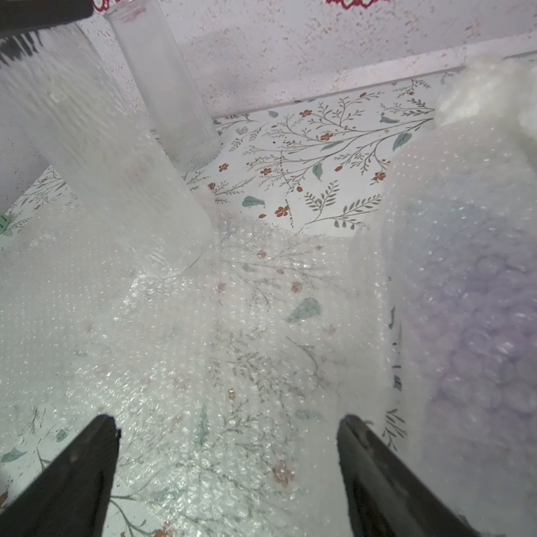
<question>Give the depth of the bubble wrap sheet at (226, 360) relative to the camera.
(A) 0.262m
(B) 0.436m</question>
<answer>(A)</answer>
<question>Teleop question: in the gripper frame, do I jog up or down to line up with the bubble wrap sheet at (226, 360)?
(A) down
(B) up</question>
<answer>(A)</answer>
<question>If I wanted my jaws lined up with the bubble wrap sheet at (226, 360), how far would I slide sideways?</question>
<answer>left: 0.002m</answer>
